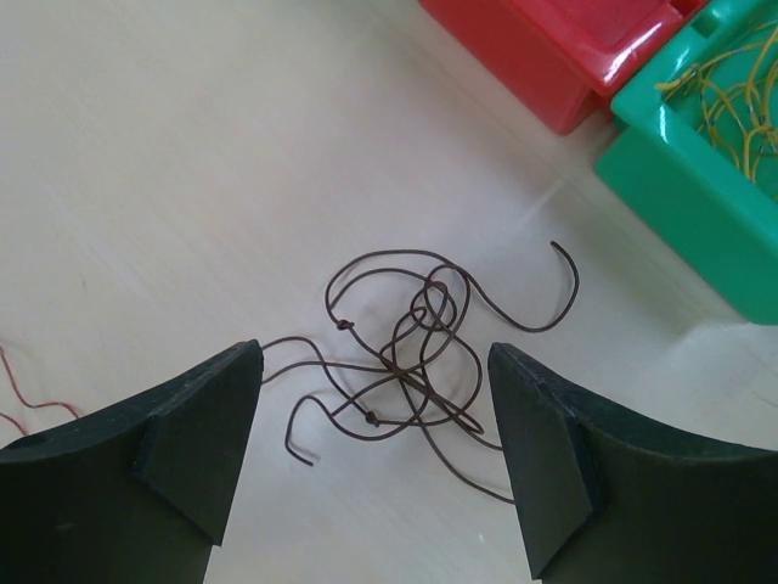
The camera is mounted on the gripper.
which way to nudge the arm for the red bin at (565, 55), left or right
right

Does the TCP fall short of the red bin after 60 mm along its heading?
yes

